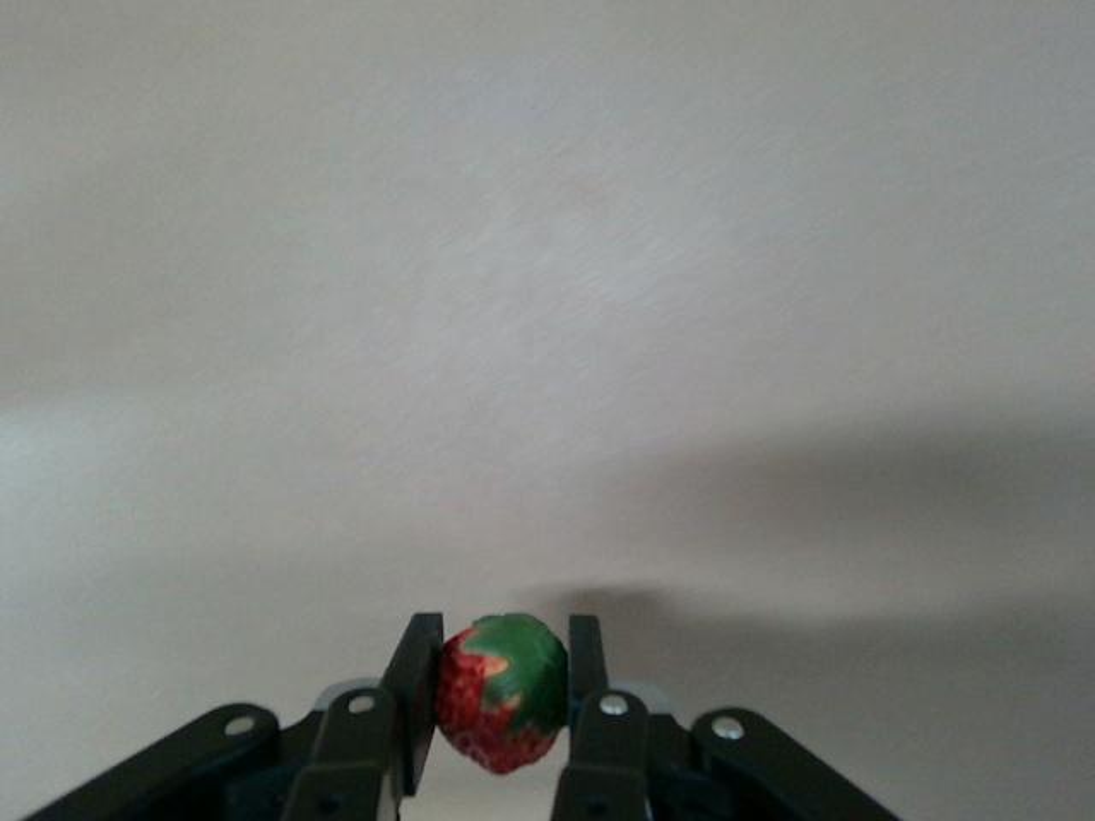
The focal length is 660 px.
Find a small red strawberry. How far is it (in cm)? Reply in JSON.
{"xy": [500, 705], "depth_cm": 13.3}
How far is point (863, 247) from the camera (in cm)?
17.1
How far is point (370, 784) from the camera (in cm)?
9.1
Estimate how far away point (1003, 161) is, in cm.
16.1
